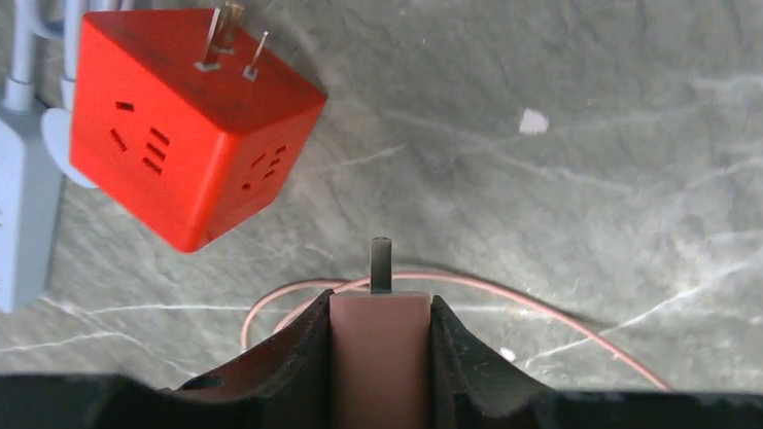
When swapping the red cube adapter seen at <196, 112> and the light blue socket block seen at <16, 175>, which object travels toward the right of the frame: the light blue socket block seen at <16, 175> or the red cube adapter seen at <196, 112>? the light blue socket block
Consider two claims. First: the red cube adapter seen at <196, 112> is farther from the lens than the light blue socket block seen at <16, 175>. Second: the light blue socket block seen at <16, 175> is farther from the lens than the red cube adapter seen at <196, 112>. Which one is wrong, the first claim or the second claim? the first claim
After a horizontal flip of the picture, which one should I tell a viewer is the rightmost, the light blue socket block seen at <16, 175> or the red cube adapter seen at <196, 112>? the light blue socket block
